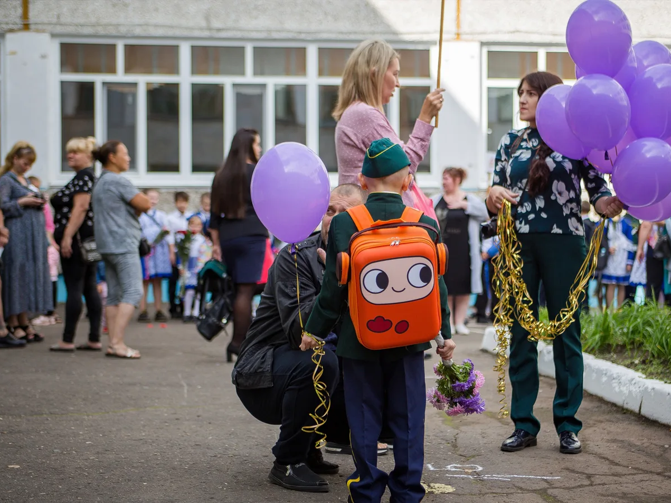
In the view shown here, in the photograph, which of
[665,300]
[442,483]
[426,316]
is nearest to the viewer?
[426,316]

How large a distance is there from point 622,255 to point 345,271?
9.97 meters

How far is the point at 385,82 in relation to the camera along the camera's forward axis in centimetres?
456

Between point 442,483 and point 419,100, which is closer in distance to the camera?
point 442,483

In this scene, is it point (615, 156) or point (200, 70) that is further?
point (200, 70)

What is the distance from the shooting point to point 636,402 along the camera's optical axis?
5.37 m

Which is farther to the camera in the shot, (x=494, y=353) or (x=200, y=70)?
(x=200, y=70)

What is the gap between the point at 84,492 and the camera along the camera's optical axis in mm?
3720

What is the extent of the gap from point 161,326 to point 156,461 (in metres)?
7.49

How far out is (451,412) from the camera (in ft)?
12.3

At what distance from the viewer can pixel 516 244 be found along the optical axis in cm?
458

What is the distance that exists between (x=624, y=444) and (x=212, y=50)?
13.2 m

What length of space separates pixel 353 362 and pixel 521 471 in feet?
4.16

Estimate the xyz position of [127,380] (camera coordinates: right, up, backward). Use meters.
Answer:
(-1.66, -1.03, -6.74)

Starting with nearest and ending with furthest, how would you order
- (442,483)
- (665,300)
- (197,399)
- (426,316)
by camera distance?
(426,316) < (442,483) < (197,399) < (665,300)

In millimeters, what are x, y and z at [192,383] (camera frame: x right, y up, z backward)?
(-1137, -1049, -6712)

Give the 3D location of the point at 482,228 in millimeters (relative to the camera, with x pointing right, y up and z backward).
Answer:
(841, 129, -4765)

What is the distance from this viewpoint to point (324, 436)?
12.8 feet

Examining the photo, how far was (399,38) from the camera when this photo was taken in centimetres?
1602

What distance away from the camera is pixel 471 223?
1039 centimetres

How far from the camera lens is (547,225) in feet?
14.7

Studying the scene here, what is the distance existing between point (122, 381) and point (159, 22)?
10.7 meters

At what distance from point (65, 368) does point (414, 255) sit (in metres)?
5.03
